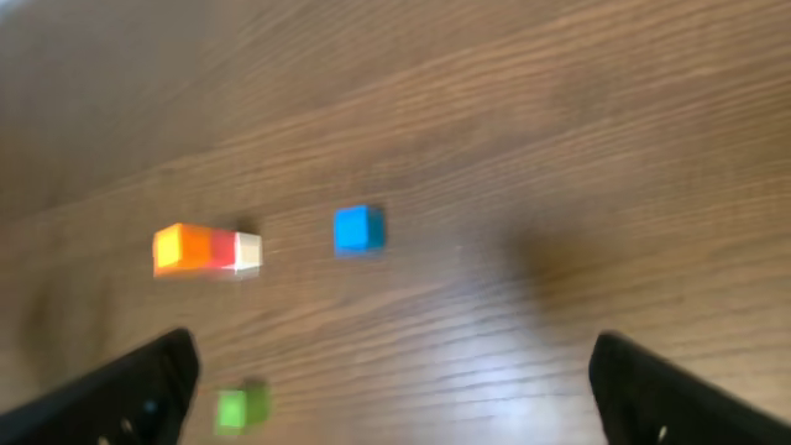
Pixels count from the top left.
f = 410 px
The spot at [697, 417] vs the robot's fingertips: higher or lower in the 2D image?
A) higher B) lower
B)

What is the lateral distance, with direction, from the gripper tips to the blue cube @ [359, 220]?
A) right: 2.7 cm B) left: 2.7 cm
B)

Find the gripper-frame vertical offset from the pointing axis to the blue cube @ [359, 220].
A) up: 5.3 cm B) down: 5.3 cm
B)

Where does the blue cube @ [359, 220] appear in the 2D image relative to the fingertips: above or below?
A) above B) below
A)

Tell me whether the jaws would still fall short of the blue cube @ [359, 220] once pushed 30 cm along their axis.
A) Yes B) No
B)

